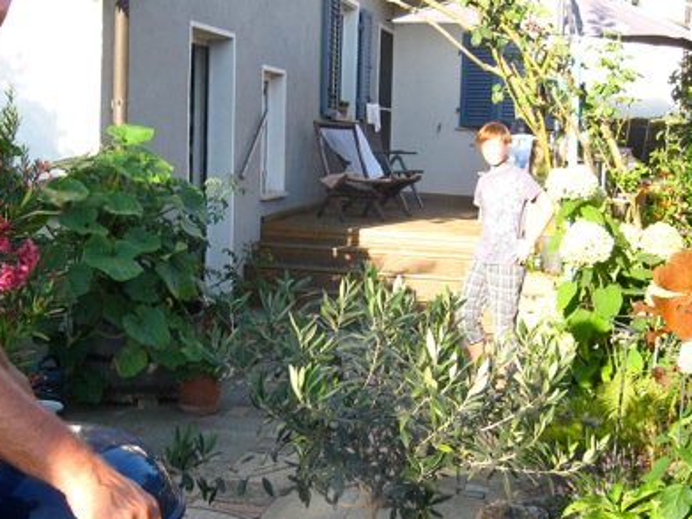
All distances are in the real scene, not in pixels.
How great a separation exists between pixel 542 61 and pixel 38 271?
400cm

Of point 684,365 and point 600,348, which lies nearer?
point 684,365

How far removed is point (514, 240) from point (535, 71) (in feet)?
4.13

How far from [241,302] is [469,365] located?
30.9 inches

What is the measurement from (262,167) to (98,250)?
5.54 meters

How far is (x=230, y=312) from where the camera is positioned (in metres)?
3.73

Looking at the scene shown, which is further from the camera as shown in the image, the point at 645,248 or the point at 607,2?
the point at 607,2

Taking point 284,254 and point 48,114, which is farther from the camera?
point 284,254

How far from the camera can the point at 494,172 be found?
25.2 ft

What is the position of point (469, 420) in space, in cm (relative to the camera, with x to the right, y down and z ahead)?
(35, 45, 319)

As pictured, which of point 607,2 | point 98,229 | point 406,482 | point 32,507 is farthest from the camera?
point 607,2

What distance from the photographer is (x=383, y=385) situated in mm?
3355

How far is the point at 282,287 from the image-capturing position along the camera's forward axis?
358 cm

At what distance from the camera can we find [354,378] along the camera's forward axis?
3.37 metres

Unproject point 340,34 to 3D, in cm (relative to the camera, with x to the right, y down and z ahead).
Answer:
(-7, -285, 1462)

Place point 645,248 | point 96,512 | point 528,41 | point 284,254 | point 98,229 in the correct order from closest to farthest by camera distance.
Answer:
point 96,512 → point 645,248 → point 98,229 → point 528,41 → point 284,254

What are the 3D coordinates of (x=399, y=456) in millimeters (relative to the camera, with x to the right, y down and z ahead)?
(153, 565, 3272)

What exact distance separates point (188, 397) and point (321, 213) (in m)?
5.34

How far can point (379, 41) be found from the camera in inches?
671

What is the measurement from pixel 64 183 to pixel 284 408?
385cm

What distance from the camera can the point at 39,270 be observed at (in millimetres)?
5675

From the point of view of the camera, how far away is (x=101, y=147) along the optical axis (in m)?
7.31

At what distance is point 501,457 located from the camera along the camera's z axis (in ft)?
10.3
